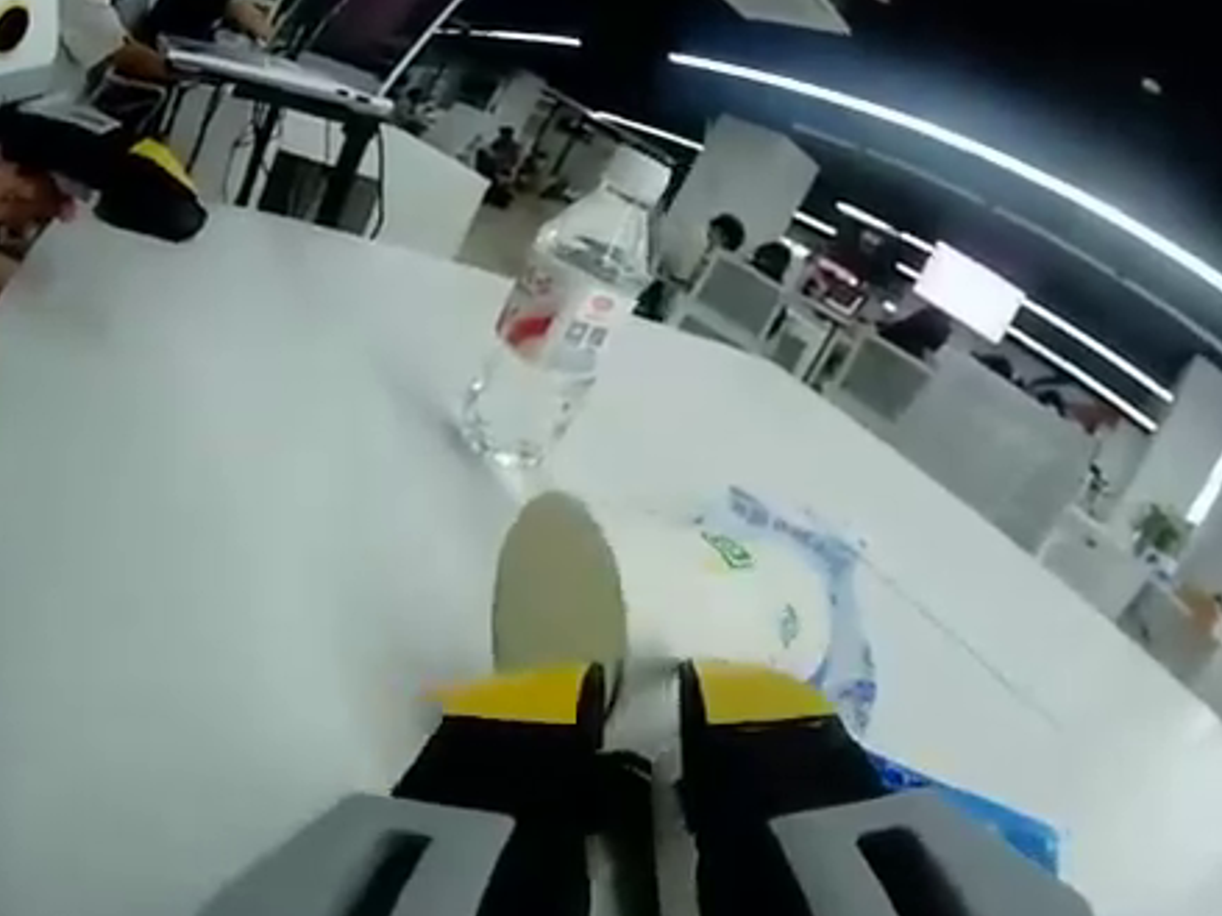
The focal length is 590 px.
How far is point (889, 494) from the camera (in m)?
0.687
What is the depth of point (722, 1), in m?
3.769
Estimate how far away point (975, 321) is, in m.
3.286
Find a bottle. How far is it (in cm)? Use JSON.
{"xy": [585, 277], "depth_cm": 27.6}
